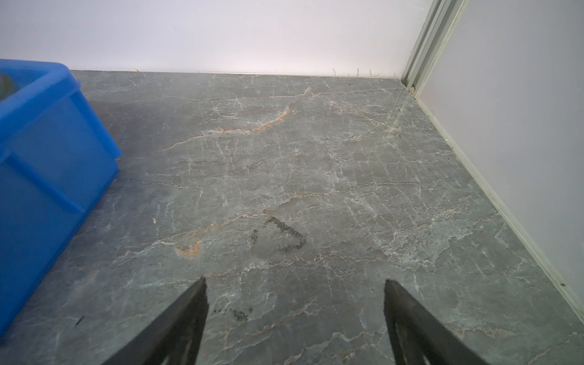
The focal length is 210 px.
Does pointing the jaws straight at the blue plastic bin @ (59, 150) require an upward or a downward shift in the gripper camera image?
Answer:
up
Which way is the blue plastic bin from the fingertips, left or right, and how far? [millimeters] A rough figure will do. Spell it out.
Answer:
left one hundred eighty millimetres
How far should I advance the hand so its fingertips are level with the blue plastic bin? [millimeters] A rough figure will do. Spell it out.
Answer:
ninety millimetres
